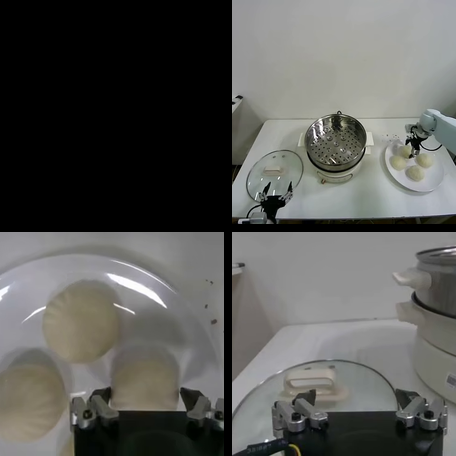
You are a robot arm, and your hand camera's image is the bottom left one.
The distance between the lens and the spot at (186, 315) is twenty-three centimetres.
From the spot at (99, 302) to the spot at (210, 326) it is fourteen centimetres.
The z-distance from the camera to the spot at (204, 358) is twenty-three centimetres.
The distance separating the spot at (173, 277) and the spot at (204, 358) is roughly eleven centimetres.
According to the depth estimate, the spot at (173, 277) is twenty-four centimetres from the camera.
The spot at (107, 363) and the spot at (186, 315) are eleven centimetres apart.
